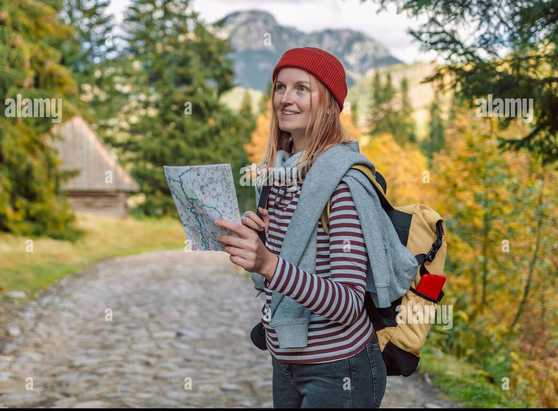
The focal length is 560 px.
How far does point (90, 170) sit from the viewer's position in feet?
82.1

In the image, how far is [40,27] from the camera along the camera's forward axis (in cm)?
1384

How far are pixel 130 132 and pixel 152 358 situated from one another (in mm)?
30462

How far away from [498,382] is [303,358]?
5.06 m

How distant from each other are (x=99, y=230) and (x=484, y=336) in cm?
1484

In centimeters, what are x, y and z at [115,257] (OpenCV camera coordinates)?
(-479, 151, 1615)

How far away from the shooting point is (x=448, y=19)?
5.21 m

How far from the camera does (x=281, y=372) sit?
2186mm

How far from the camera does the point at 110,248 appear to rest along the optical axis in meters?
17.3

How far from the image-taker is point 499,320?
8239mm

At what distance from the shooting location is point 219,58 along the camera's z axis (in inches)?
1368

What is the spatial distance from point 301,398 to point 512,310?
7.23 m

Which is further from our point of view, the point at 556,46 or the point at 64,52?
the point at 64,52

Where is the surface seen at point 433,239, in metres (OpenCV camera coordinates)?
(0.59, 0.13, 2.11)

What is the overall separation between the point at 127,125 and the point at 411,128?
3680 cm

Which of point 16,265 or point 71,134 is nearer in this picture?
point 16,265

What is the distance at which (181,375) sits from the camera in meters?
6.02

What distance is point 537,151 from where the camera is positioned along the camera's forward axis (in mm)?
5607

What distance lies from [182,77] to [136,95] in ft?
12.5

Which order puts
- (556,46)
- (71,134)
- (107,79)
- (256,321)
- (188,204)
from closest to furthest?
1. (188,204)
2. (556,46)
3. (256,321)
4. (71,134)
5. (107,79)

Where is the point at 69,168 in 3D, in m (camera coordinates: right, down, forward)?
(-9.06, -1.61, 23.86)

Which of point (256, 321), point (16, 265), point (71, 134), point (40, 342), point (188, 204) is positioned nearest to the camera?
point (188, 204)

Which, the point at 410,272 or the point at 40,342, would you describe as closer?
the point at 410,272
